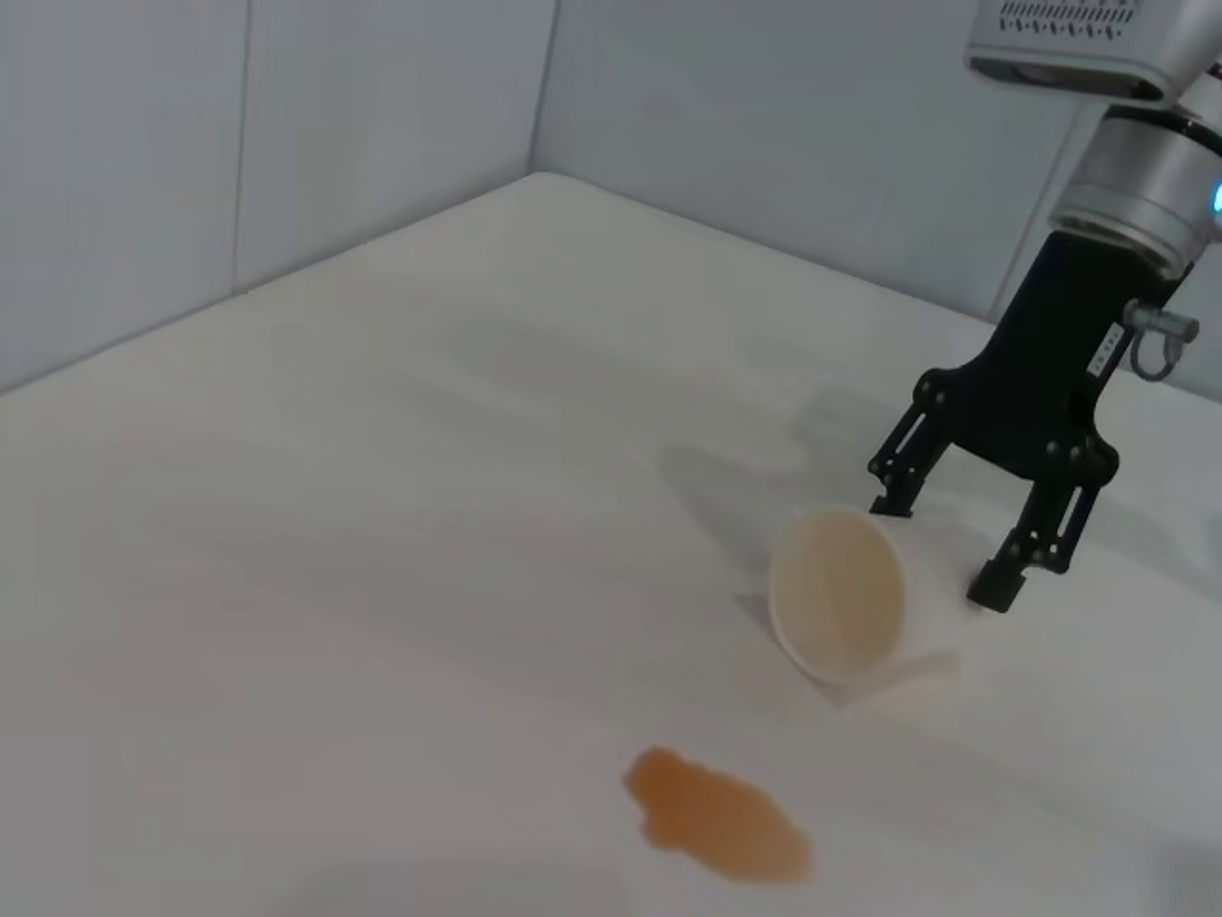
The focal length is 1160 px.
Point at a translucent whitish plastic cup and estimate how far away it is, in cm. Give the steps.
Position in the image: (867, 606)
Edge pixels: (859, 510), (878, 681)
Size in pixels = √((878 − 859)² + (681 − 510)²) = 172 px
True size ≈ 7.0 cm
Distance = focal length × true size / size in pixels = 1160 × 7.0 / 172 = 47.2 cm
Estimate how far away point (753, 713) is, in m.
0.452
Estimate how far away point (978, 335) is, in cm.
87.1
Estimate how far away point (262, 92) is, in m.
0.596
